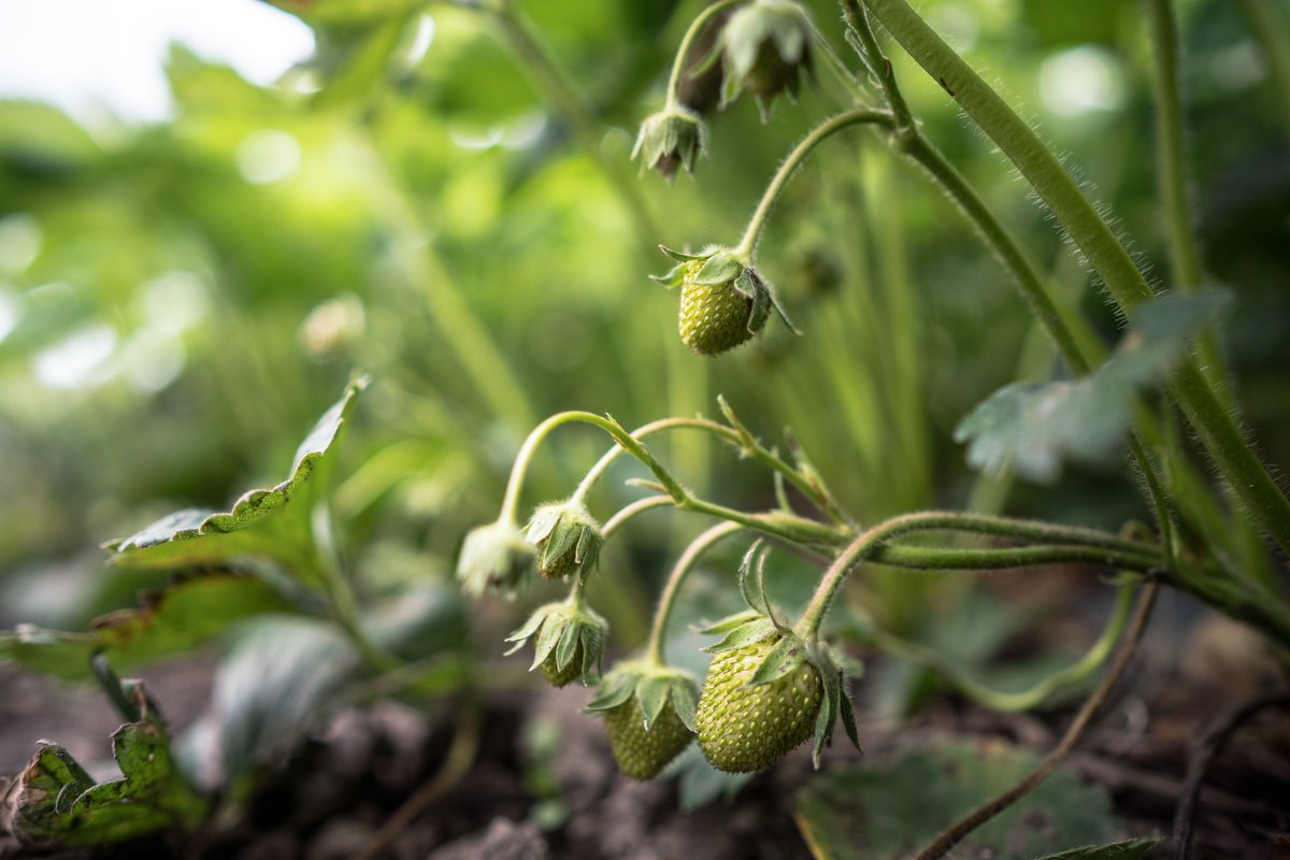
What is the depth value of the unripe green strawberry at column 755, row 711 (millimetres)?
152
What is the depth value of the green leaf at column 1081, row 402 (millimetres)?
134
For my lab report, what is the width of the unripe green strawberry at column 755, row 711 (millimetres)?
16
